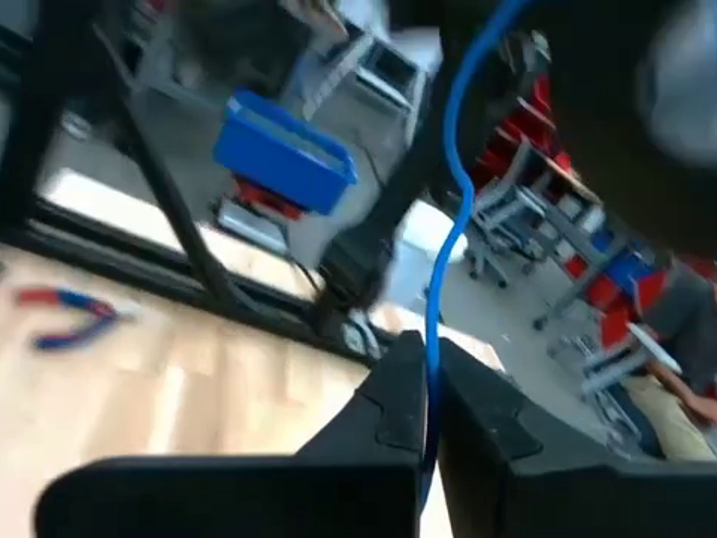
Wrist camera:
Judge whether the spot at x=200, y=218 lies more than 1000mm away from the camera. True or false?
true
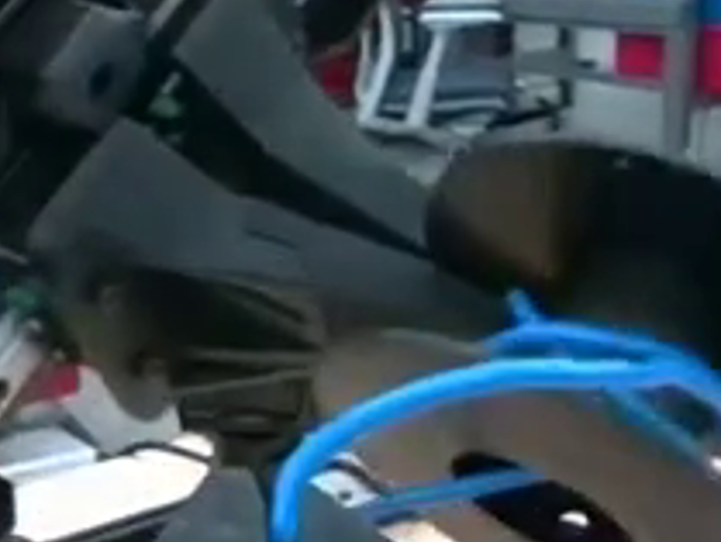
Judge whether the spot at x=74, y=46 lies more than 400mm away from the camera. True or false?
false
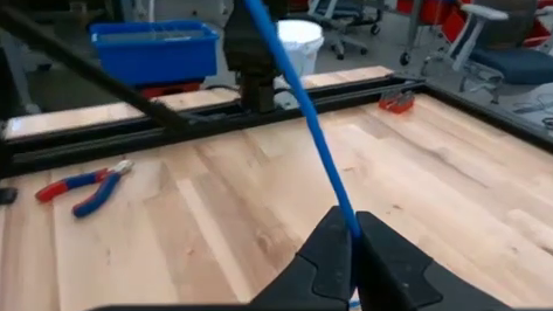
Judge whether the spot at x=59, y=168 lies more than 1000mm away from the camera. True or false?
false
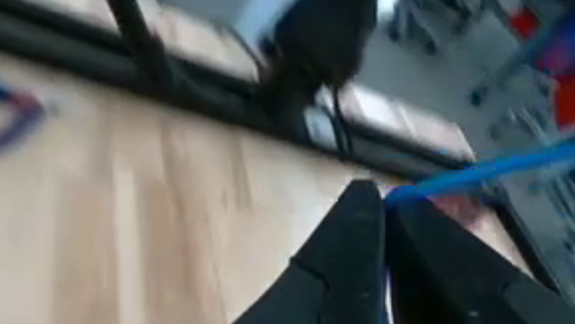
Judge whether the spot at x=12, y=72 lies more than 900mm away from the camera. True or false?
false
